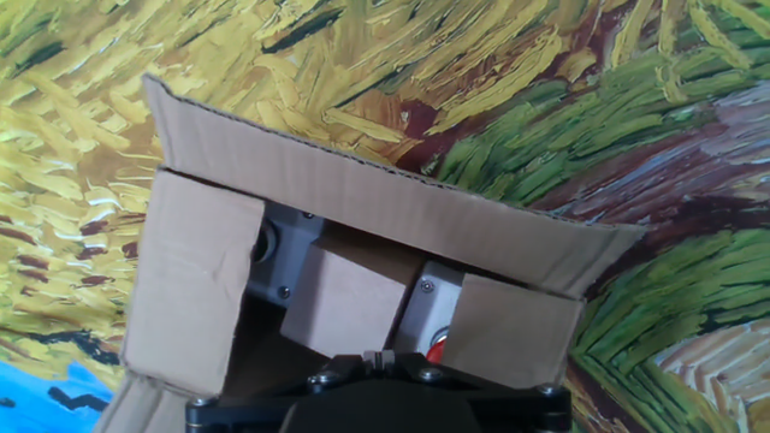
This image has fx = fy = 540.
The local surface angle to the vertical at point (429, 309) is 83 deg.
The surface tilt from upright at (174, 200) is 87 deg.
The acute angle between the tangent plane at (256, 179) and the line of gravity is 60 deg.
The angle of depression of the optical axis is 79 deg.
